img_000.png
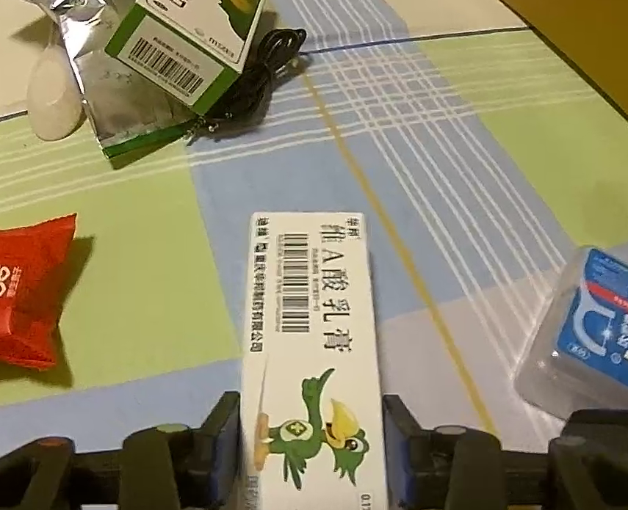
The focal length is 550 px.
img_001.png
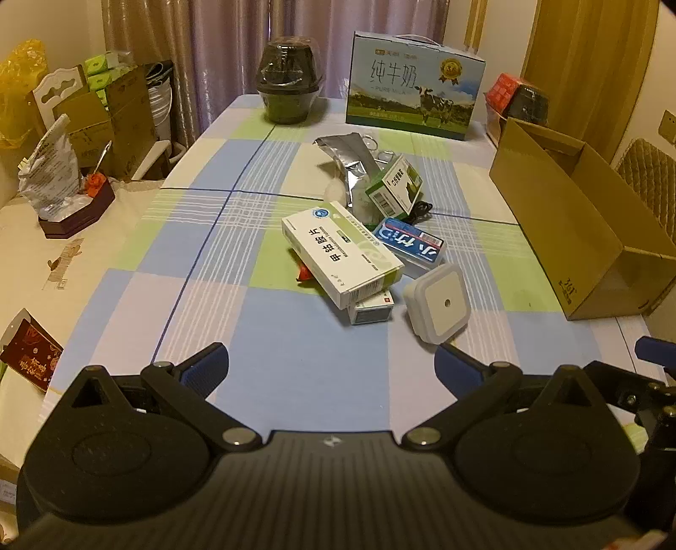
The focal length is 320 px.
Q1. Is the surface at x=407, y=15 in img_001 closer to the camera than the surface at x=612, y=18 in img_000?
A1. Nope

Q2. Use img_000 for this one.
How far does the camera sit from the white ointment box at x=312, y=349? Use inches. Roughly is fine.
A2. Approximately 6 inches

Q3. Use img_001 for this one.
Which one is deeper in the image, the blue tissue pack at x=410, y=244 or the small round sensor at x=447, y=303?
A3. The blue tissue pack

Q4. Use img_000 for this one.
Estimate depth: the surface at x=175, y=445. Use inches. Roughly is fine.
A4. Approximately 4 inches

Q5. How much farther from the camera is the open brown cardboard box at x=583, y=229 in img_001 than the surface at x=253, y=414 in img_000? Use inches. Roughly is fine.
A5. 5 inches

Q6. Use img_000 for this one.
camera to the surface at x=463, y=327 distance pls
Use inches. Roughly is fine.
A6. Approximately 8 inches

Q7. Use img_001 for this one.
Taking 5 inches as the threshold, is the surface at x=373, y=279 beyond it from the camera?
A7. Yep

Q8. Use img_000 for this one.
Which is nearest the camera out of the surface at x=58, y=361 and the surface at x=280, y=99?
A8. The surface at x=58, y=361

